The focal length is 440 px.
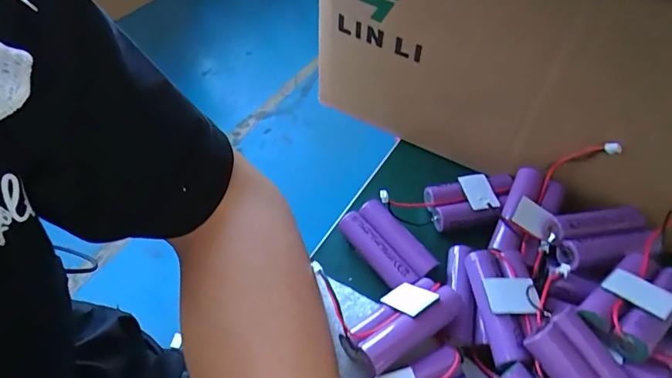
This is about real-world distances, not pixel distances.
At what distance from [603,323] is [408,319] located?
0.098 metres

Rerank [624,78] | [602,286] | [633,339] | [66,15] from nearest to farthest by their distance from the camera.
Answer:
[66,15] < [633,339] < [602,286] < [624,78]

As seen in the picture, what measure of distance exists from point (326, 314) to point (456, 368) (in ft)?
0.243

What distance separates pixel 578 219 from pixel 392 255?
0.396 ft

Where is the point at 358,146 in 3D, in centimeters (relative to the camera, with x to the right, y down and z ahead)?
(7.6, -14.4, 147.6)

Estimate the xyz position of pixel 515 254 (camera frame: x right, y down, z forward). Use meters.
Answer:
(0.111, 0.040, 0.273)

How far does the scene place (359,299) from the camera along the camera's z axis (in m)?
0.278

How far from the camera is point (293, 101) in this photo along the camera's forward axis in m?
1.574

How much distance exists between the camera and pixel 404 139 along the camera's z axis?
0.364m

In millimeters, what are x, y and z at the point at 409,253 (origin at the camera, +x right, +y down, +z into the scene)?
(48, 42, 285)

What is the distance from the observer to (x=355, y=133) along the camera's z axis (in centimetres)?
142.6

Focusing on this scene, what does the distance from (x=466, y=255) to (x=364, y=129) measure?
1.139m

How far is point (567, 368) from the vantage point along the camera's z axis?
216 mm

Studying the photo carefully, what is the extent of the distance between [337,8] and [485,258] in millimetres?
198

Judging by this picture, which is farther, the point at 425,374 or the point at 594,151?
the point at 594,151

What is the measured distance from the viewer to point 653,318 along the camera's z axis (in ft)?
0.727

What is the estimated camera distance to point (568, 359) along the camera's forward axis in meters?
0.218

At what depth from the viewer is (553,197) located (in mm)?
310

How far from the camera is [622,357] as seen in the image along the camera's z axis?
0.226 metres

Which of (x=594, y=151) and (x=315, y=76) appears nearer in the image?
(x=594, y=151)

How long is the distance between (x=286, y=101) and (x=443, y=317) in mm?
1361

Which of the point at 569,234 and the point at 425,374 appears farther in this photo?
the point at 569,234

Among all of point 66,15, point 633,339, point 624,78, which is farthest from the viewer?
point 624,78
